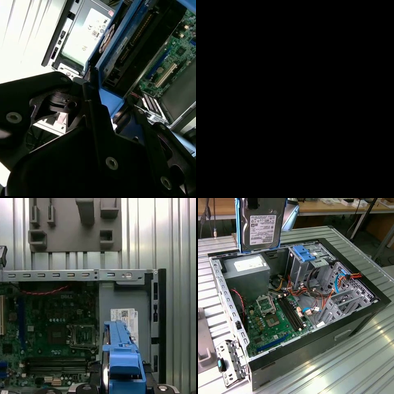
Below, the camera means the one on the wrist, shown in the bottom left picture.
Roughly how far is the blue rail @ (122, 370) from point (47, 269) in the actual scene?
(A) 407 millimetres
(B) 666 millimetres
(A)
Roughly how far is point (143, 375) from point (110, 390) in the actual scene?
(A) 79 millimetres
(B) 21 millimetres
(C) 40 millimetres
(D) 10 millimetres
(B)
Roughly how far is point (87, 364) from point (149, 222) in the actual scene?
(A) 679 millimetres
(B) 2577 millimetres
(C) 348 millimetres
(D) 1322 millimetres
(C)
Roughly how far is point (185, 283) from point (159, 288) in the actual scene?
(A) 848 millimetres
(B) 410 millimetres
(C) 1756 millimetres
(D) 198 millimetres
(D)
Quick one: point (47, 269) nearer the lens than the blue rail @ (122, 370)?
(A) Yes
(B) No
(B)
